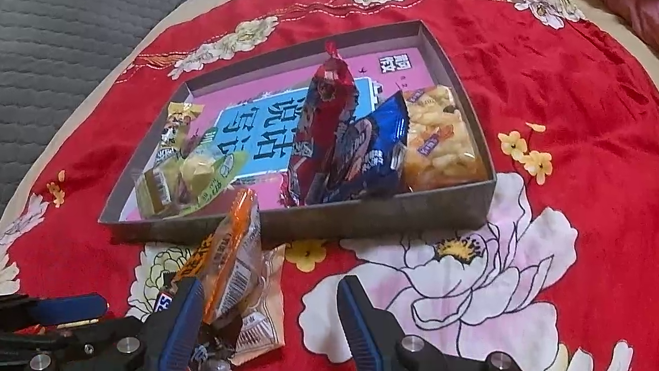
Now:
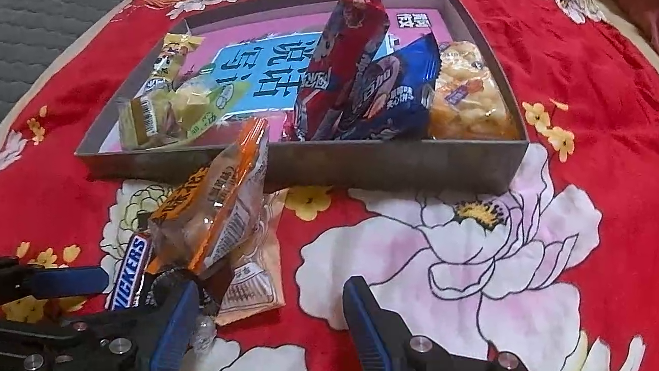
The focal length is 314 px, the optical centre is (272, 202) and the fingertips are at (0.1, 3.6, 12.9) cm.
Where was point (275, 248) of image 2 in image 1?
[278, 298]
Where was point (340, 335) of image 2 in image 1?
[338, 367]
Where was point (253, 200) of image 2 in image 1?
[252, 259]
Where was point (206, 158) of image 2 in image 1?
[215, 224]
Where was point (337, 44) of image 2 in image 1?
[315, 117]
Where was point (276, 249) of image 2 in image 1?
[279, 298]
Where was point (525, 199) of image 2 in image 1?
[500, 230]
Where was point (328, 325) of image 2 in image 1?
[328, 360]
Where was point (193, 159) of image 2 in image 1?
[205, 225]
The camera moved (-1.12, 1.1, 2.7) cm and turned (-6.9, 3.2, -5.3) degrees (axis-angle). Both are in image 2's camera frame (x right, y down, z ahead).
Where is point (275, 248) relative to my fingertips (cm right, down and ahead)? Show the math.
In image 1: (278, 298)
Lens distortion: small
With the camera's turn undone = (278, 298) rotated by (6.9, -3.2, 5.3) degrees = (254, 257)
Parallax in x = 254 − 275 = -21 px
Pixels from centre = 254 − 272 = -18 px
Depth = (focal length × move right − pixels from centre × move ahead) ÷ parallax = (314 × (-1.12) − (-18) × 2.7) ÷ (-21) = (-351.68 − (-48.6)) ÷ (-21) = -303.08 ÷ (-21) = 14.4 cm
Right of the camera = (x − centre x) × depth ÷ focal length = (275 − 272) × 14.4 ÷ 314 = 0.1 cm
Down from the camera = (y − centre y) × depth ÷ focal length = (248 − 202) × 14.4 ÷ 314 = 2.1 cm
Offset = (right, down, depth) − fingertips = (0.1, 2.1, 14.4) − (0.1, 3.6, 12.9) = (0.0, -1.5, 1.5) cm
Between the fingers? no
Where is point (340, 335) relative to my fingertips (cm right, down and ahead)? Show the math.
In image 1: (338, 367)
Lens distortion: significant, but it mostly cancels in the depth
With the camera's turn undone = (338, 367) rotated by (6.9, -3.2, 5.3) degrees = (304, 324)
Parallax in x = 304 − 340 = -36 px
Pixels from centre = 304 − 272 = 32 px
Depth = (focal length × move right − pixels from centre × move ahead) ÷ parallax = (314 × (-1.12) − 32 × 2.7) ÷ (-36) = (-351.68 − 86.4) ÷ (-36) = -438.08 ÷ (-36) = 12.2 cm
Right of the camera ≈ 2.9 cm
Down from the camera ≈ 5.6 cm
Offset = (right, down, depth) − fingertips = (2.9, 5.6, 12.2) − (0.1, 3.6, 12.9) = (2.8, 2.0, -0.7) cm
Between the fingers? maybe
